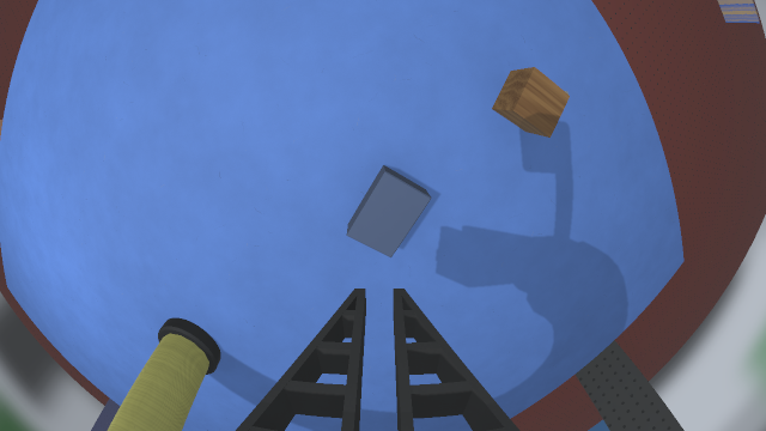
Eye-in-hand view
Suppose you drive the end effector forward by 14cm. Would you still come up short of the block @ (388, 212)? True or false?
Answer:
False.
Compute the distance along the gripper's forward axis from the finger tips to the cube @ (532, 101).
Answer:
Approx. 0.095m.
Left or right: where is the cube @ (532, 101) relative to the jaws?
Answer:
Right.
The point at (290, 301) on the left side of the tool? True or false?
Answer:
True.
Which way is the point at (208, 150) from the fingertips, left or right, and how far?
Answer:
Left 0.150m.
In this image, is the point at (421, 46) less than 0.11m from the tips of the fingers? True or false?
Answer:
False.
